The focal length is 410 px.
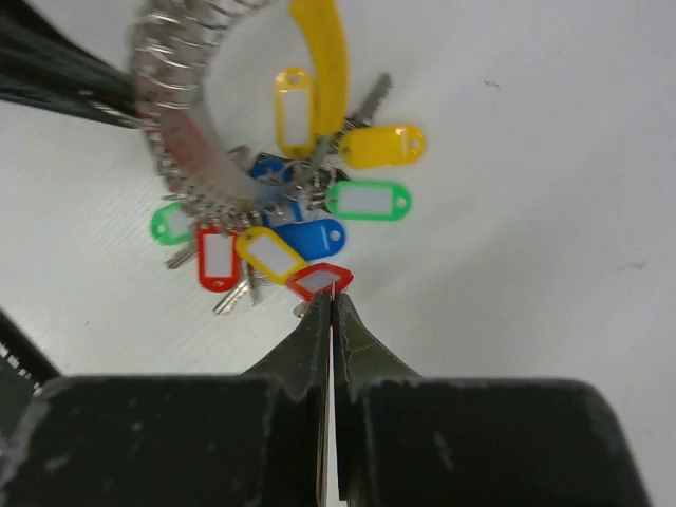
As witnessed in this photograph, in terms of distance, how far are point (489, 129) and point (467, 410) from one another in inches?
9.14

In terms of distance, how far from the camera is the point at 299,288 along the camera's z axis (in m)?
0.156

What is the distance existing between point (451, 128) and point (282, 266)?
0.407 feet

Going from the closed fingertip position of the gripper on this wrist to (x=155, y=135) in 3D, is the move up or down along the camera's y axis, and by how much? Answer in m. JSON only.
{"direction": "up", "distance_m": 0.056}

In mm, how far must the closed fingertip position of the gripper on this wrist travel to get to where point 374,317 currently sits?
100

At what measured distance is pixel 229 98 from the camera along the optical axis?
23.2 centimetres

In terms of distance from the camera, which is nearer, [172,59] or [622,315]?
[172,59]

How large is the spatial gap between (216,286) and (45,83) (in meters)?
0.142

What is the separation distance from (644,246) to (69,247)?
1.114ft

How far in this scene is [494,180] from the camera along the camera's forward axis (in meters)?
0.238

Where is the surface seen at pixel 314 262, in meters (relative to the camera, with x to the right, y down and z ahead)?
(-0.014, 0.004, 0.239)

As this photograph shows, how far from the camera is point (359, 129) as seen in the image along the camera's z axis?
0.231m

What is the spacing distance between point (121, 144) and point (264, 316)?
5.06 inches

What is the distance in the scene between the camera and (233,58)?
0.230 metres

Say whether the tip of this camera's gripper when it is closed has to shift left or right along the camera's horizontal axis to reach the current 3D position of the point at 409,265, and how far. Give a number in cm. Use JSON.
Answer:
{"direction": "right", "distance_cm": 4.4}

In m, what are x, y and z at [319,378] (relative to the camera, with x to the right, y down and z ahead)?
(-0.003, 0.023, 0.077)

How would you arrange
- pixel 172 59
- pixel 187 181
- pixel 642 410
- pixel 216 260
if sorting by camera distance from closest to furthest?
1. pixel 172 59
2. pixel 187 181
3. pixel 216 260
4. pixel 642 410

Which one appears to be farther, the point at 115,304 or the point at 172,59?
the point at 115,304

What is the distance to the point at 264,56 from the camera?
0.756ft

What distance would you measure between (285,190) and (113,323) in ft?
0.431

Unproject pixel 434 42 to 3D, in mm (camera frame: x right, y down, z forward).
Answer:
(54, -119, 230)

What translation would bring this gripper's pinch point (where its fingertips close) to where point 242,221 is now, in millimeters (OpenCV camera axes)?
(-47, -34, 60)

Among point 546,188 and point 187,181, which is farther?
point 546,188

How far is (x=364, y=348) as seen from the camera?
0.094 metres

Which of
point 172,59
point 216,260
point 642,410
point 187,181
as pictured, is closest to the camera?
point 172,59

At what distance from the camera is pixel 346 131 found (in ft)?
0.762

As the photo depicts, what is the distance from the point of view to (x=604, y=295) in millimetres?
244
